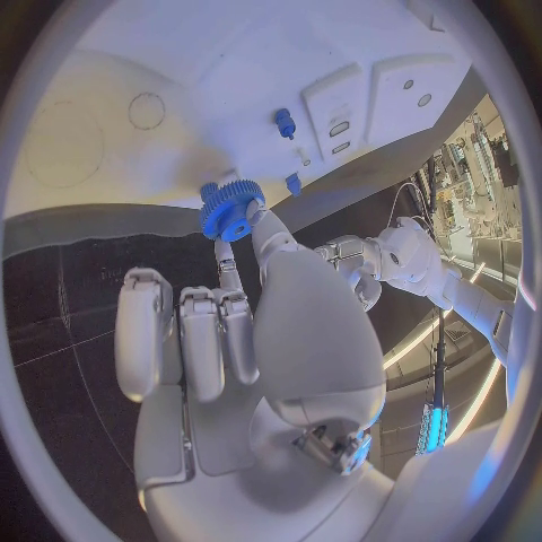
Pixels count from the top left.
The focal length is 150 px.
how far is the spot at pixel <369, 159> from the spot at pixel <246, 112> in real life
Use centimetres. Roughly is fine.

about 26 cm

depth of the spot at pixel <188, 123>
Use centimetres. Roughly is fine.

about 8 cm

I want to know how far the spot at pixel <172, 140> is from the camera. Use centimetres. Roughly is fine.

about 9 cm

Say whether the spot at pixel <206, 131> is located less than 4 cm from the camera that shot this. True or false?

false

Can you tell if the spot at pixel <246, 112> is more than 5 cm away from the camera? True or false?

true

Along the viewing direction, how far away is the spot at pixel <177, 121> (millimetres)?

about 74 mm

